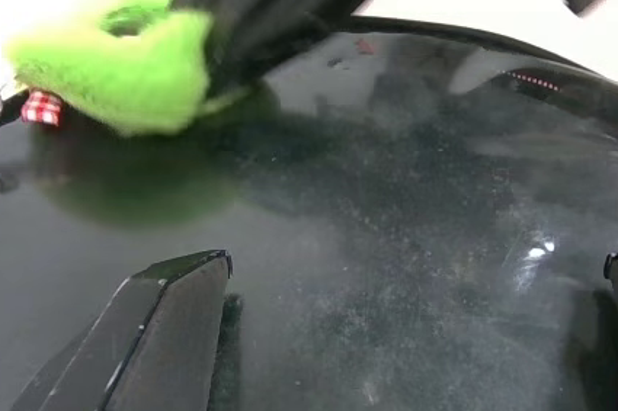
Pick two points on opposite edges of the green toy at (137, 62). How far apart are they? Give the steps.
Real size ≈ 3.8 cm
Opposite edges: (62, 100), (211, 25)
Size in the image = √((211 - 62)² + (100 - 25)²) = 167 px
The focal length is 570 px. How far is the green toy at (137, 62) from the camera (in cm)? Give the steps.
Distance = focal length × real size / size in the image = 570 × 3.8 / 167 = 13.0 cm
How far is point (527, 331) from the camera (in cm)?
10.8
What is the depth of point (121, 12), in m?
0.151
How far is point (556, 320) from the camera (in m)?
0.109
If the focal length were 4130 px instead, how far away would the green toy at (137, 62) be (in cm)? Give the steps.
Distance = focal length × real size / size in the image = 4130 × 3.8 / 167 = 94.0 cm
